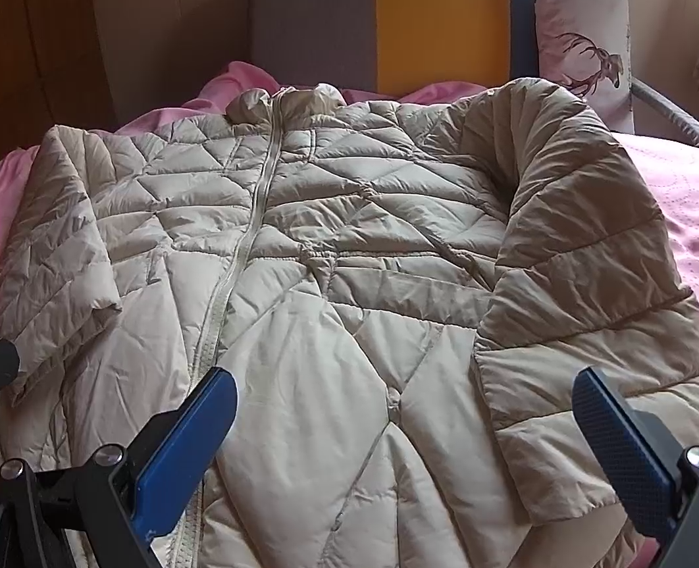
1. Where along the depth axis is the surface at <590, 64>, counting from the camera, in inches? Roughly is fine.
33in
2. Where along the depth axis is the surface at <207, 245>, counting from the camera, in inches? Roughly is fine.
12in
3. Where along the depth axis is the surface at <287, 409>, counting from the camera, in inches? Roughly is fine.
8in
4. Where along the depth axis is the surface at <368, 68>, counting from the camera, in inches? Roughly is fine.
42in
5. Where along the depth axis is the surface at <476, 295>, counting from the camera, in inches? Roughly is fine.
10in
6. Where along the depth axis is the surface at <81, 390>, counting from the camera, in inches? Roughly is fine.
8in
